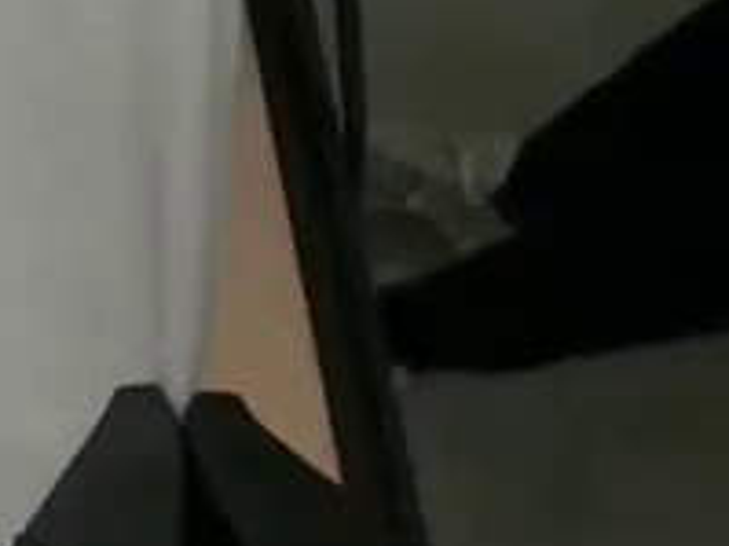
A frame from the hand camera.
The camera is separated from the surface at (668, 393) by 1.46 m.
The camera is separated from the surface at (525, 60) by 1.49 m.
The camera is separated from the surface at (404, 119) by 1.37 m.
